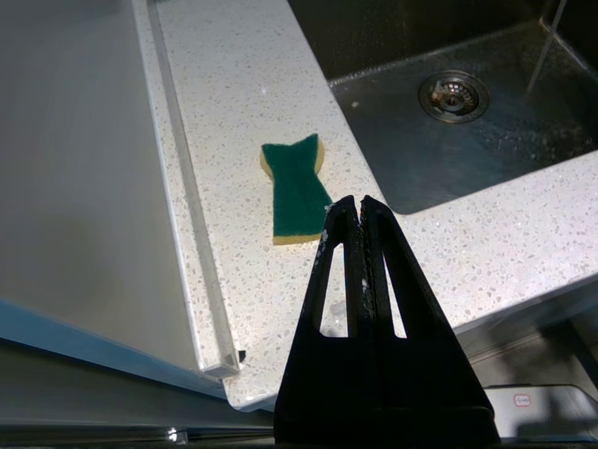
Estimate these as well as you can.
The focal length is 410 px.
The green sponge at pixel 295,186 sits 34.7 cm from the camera.
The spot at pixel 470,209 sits 34.0 cm from the camera.
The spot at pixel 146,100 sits 36.3 cm from the camera.
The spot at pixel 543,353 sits 100.2 cm from the camera.
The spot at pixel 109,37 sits 32.9 cm from the camera.
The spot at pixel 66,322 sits 15.1 cm from the camera.
